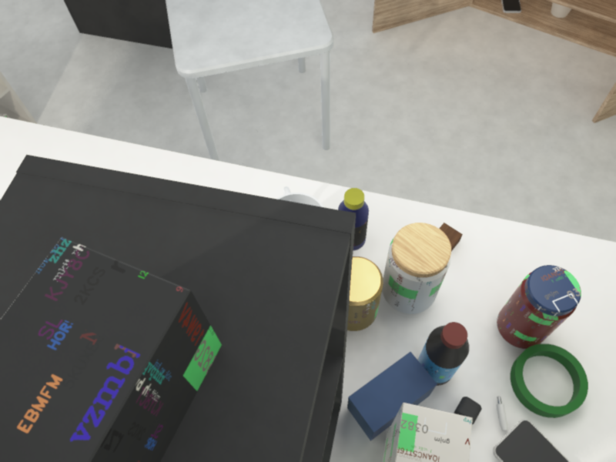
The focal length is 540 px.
Distance of the plug near (501, 414) relative to the block near (390, 394)?
[a] 16.7 cm
[b] 35.2 cm
[c] 157.1 cm
[d] 74.4 cm
Answer: [a]
Compute the norm of the vector from the jar near (416, 267) to the charger near (468, 408).
[a] 34.3 cm
[b] 56.8 cm
[c] 20.7 cm
[d] 94.0 cm
Answer: [c]
What distance separates the point at (537, 326) from the point at (321, 406)?
[a] 16.4 cm
[b] 7.6 cm
[c] 35.4 cm
[d] 76.4 cm
Answer: [c]
Please tell me the depth of the jar near (416, 267) as seen from the camera.
[a] 33.9 cm
[b] 70.7 cm
Answer: [b]
Could you work out the distance between the point at (485, 116) and the point at (533, 440)?
[a] 141.7 cm
[b] 630.5 cm
[c] 67.2 cm
[d] 298.9 cm
Answer: [a]
How far away from the viewer does the point at (321, 406) sit?
[a] 50.9 cm
[b] 88.8 cm
[c] 154.8 cm
[d] 270.0 cm
Answer: [a]
How far from the camera would you say the charger near (468, 408) is?
[a] 73.1 cm
[b] 312.1 cm
[c] 151.1 cm
[d] 35.4 cm
Answer: [a]
Determine whether the block near (390, 394) is located at a distance greater than 90 cm from the camera.
[a] No
[b] Yes
Answer: [a]
